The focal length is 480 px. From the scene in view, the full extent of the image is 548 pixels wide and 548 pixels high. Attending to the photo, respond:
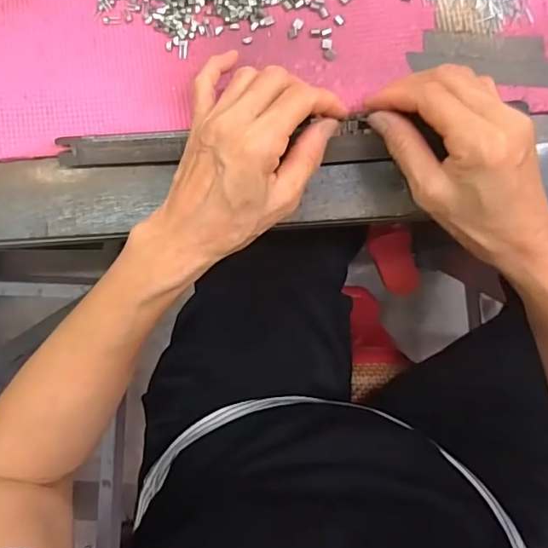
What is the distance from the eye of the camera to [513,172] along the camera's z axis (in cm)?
26.0

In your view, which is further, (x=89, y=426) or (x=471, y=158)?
(x=89, y=426)

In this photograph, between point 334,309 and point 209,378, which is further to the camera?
point 334,309

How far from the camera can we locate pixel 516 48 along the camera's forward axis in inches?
12.82

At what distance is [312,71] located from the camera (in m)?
0.323

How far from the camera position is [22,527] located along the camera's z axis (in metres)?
0.268

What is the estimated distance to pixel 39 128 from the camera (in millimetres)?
316

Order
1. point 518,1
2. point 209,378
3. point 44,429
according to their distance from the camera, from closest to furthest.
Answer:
point 44,429
point 518,1
point 209,378

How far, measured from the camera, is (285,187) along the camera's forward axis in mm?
280

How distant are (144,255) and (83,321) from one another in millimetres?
61

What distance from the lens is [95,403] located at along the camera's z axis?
1.014ft

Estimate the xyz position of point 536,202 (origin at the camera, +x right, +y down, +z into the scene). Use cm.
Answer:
(14.3, -4.2, 27.7)

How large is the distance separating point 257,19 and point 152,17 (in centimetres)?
7.6

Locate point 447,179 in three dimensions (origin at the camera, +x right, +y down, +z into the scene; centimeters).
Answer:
(9.7, -5.5, 27.7)

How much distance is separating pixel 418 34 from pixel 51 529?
0.389 meters

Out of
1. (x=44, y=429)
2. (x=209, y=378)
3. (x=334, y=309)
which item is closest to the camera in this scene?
(x=44, y=429)

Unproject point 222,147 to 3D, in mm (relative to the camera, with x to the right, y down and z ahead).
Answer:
(-30, -72, 258)

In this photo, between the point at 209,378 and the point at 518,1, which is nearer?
the point at 518,1

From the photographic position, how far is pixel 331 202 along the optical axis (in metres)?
0.339

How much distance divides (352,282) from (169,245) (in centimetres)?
80.9

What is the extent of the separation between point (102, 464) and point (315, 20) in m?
0.835

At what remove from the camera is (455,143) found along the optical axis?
0.262 metres

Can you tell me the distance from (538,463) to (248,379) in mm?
289
